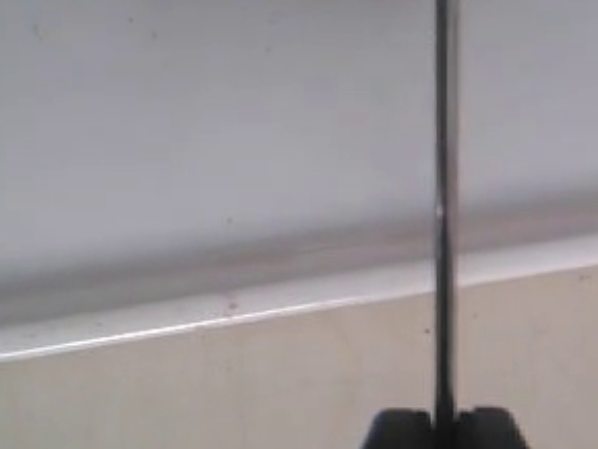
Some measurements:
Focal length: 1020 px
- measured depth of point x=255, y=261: 215 mm
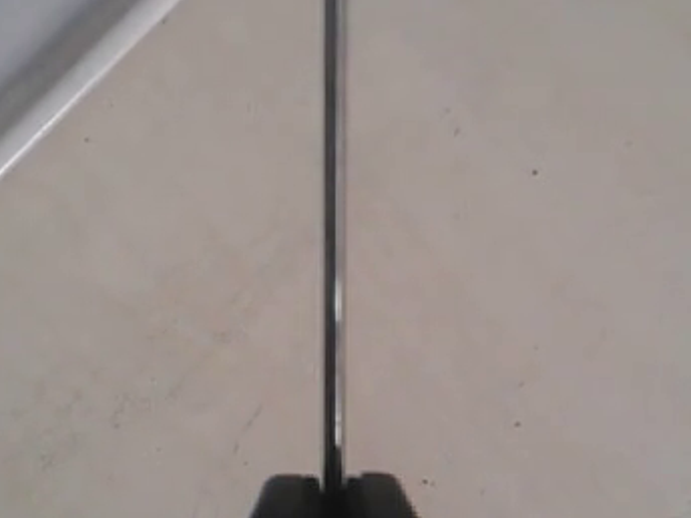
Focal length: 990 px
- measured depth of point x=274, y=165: 251 mm
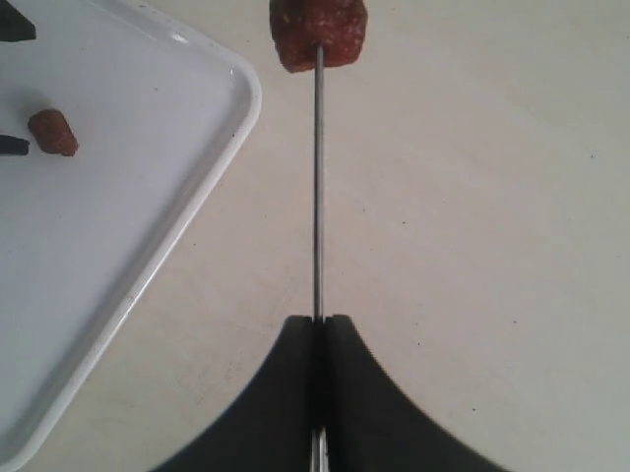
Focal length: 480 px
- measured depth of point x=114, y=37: 285 mm
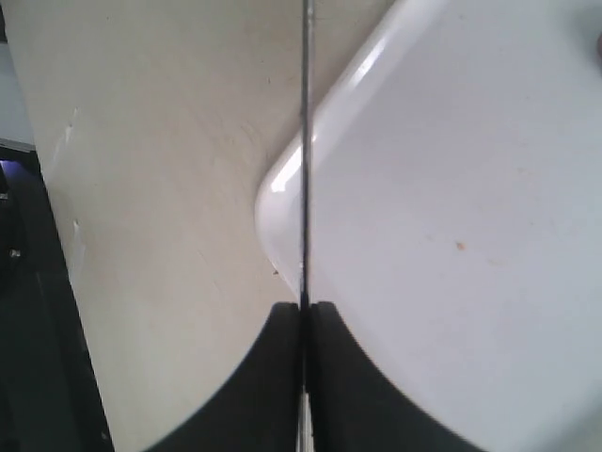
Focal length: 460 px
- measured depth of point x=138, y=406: 309 mm
